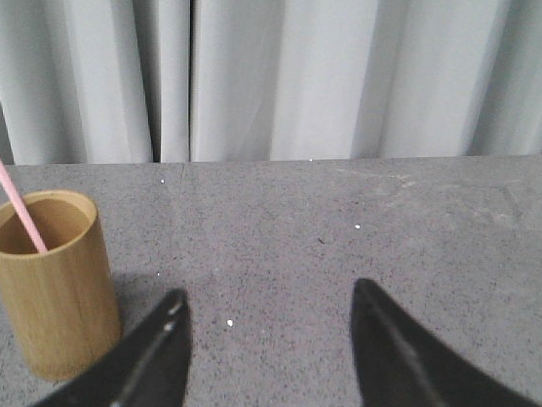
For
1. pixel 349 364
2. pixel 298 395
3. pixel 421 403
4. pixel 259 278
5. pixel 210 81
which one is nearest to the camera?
pixel 421 403

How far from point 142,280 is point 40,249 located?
134mm

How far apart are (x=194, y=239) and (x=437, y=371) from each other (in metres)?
0.477

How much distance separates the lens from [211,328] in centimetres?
43.5

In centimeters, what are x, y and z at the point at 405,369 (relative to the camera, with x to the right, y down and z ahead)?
(2.4, 3.0, 8.9)

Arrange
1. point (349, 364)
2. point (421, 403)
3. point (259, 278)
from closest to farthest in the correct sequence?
point (421, 403), point (349, 364), point (259, 278)

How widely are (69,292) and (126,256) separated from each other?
6.88 inches

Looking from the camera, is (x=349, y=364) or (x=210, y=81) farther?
(x=210, y=81)

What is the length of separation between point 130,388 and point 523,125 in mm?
768

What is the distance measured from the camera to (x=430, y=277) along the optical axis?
49.8cm

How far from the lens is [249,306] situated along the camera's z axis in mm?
458

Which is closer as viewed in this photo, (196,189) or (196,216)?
(196,216)

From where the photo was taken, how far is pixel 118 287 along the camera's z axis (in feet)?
1.556

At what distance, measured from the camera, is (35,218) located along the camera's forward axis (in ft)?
1.248

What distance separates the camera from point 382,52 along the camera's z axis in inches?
25.15

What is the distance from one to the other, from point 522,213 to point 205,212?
0.390 metres

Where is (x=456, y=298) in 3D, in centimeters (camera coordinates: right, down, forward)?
(18.1, 9.2, 47.5)

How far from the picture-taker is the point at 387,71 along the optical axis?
0.666m

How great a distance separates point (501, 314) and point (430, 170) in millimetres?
271

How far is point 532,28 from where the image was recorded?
2.140ft

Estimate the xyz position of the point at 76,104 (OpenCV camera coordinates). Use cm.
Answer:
(-26.8, -13.6, 65.9)

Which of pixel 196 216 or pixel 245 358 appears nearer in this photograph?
pixel 245 358

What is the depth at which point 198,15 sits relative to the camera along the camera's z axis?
581mm
